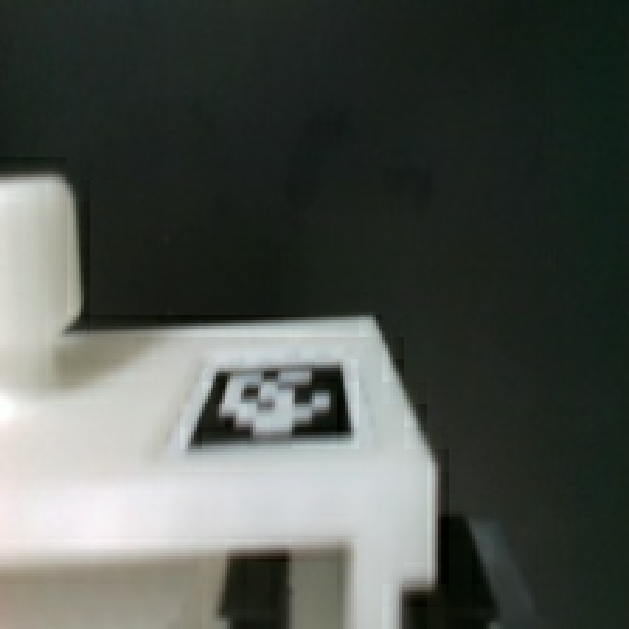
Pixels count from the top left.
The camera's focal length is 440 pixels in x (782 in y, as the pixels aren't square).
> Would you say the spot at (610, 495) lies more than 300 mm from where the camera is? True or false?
false
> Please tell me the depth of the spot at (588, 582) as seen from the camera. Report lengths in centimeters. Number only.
15.0
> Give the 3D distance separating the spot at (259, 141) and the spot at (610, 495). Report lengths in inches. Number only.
5.1
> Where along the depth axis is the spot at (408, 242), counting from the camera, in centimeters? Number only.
13.2
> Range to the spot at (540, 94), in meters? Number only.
0.127
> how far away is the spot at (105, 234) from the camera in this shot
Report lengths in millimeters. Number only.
129
